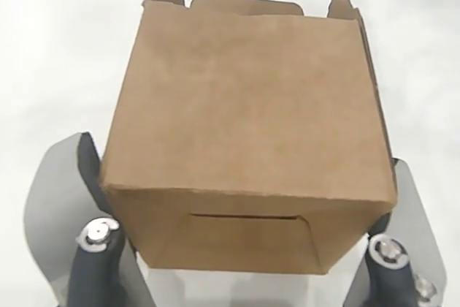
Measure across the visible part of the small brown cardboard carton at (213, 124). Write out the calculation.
Physical size ≈ 7.5 cm
Opposite edges: (113, 120), (386, 133)
Size in pixels = √((386 - 113)² + (133 - 120)²) = 273 px
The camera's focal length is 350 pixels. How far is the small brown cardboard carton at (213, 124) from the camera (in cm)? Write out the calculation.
Distance = focal length × physical size / size in pixels = 350 × 7.5 / 273 = 9.6 cm
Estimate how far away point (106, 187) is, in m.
0.086
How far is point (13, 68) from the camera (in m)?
0.214
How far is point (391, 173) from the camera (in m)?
0.091
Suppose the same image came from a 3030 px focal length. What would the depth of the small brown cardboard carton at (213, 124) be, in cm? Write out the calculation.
Distance = focal length × physical size / size in pixels = 3030 × 7.5 / 273 = 83.2 cm
